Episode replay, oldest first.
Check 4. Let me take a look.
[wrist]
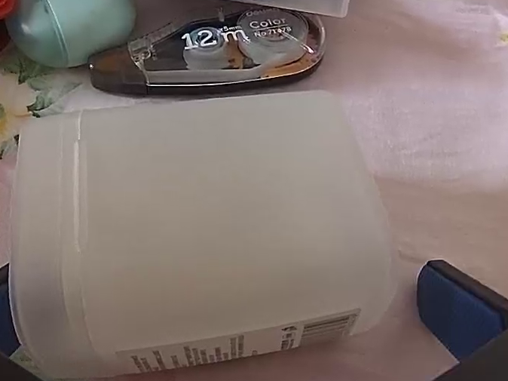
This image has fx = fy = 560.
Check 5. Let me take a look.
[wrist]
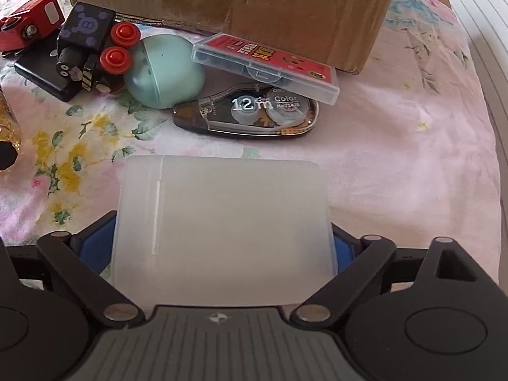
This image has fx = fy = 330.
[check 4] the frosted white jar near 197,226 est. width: 83 mm
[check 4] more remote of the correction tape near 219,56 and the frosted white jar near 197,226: The correction tape
